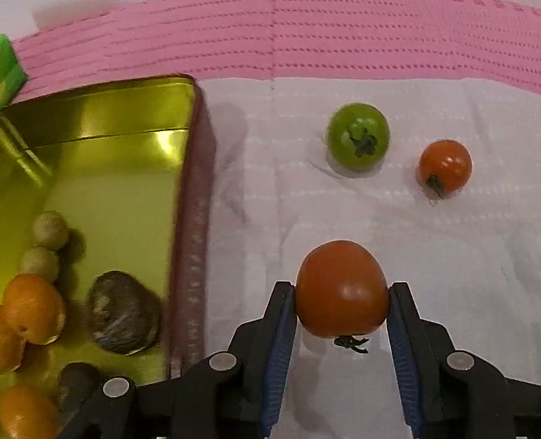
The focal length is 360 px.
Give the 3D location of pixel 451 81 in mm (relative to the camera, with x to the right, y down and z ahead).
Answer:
(135, -106, 238)

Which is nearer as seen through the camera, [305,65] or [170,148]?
[170,148]

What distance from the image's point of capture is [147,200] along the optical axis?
213 mm

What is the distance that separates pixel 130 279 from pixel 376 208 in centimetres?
13.7

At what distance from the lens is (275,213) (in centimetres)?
20.3

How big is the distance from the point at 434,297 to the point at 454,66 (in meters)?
0.19

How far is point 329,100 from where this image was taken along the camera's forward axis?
238 mm

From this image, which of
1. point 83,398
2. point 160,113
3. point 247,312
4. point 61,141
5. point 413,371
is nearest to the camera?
point 413,371

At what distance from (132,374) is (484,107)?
0.29 meters

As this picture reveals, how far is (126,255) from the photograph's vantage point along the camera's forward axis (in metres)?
0.20

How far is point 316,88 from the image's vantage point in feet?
0.80

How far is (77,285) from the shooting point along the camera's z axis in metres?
0.19

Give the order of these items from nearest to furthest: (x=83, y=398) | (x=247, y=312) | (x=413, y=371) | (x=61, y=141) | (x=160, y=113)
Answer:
(x=413, y=371)
(x=83, y=398)
(x=247, y=312)
(x=160, y=113)
(x=61, y=141)

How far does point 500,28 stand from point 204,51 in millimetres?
286

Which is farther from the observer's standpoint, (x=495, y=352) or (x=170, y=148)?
(x=170, y=148)

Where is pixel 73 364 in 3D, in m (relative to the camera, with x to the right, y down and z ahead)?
(-0.100, 0.070, 0.150)

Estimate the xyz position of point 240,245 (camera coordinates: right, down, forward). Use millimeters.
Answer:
(-17, 14, 196)

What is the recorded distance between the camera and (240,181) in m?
0.21

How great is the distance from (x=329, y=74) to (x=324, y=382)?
0.21m

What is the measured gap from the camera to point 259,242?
196 mm

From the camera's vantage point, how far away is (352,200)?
201 mm

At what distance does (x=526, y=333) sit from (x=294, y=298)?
0.14m
